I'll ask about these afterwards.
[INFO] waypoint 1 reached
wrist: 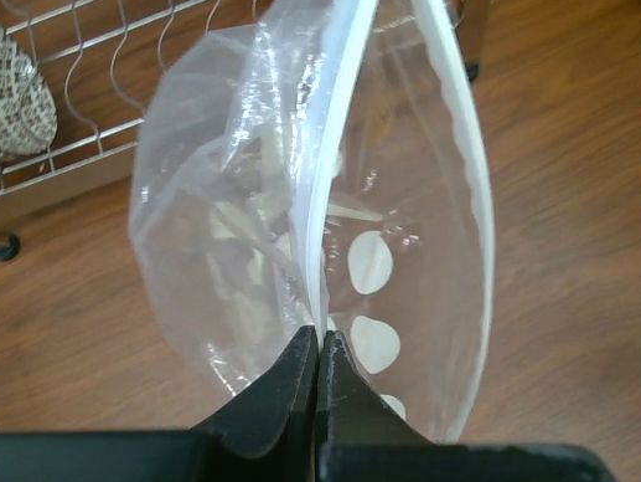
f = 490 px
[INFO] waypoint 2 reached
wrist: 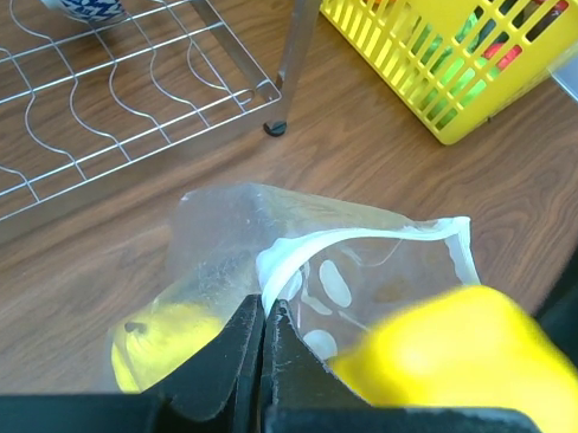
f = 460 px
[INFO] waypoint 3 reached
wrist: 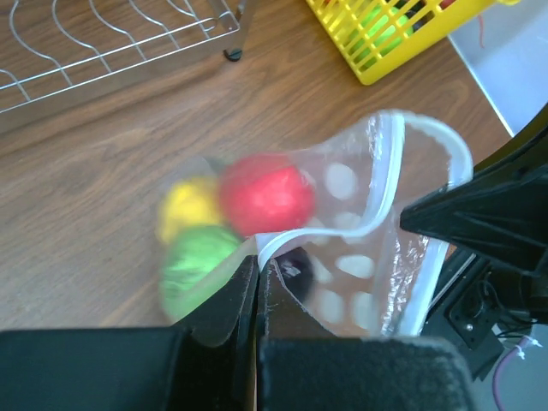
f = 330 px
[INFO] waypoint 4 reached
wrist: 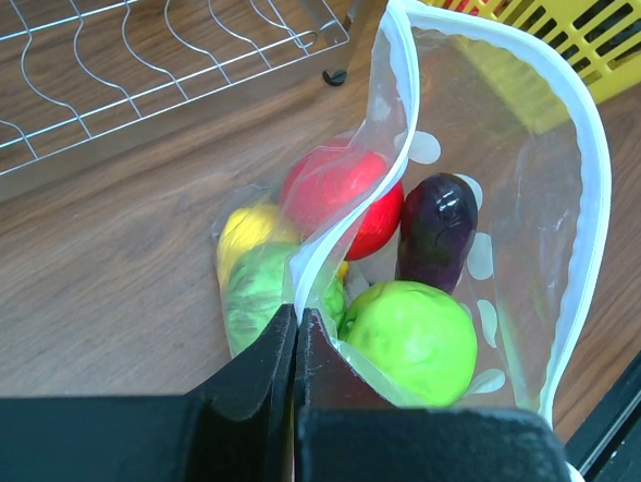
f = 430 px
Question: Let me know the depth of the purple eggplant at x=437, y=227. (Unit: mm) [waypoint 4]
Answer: Approximately 247 mm.

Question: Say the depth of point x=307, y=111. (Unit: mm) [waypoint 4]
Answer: Its depth is about 410 mm.

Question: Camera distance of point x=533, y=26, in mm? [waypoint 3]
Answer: It's 524 mm away.

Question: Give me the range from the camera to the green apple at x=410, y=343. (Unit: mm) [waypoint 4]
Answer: The green apple at x=410, y=343 sits about 218 mm away.

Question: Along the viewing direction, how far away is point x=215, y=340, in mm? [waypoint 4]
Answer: 334 mm, roughly.

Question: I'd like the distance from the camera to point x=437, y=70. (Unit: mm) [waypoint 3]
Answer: I'd say 555 mm.

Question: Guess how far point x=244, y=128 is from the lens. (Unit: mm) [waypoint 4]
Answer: It's 389 mm away.

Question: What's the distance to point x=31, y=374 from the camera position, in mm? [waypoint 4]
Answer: Somewhere near 298 mm.

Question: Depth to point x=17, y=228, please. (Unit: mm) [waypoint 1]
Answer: The camera is 402 mm from point x=17, y=228.

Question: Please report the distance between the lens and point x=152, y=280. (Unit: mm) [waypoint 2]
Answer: It's roughly 396 mm from the lens.

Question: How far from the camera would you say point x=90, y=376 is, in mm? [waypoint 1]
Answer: I'd estimate 359 mm.

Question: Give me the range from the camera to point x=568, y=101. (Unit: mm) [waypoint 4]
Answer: The depth is 174 mm.

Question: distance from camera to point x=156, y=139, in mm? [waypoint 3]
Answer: The camera is 382 mm from point x=156, y=139.

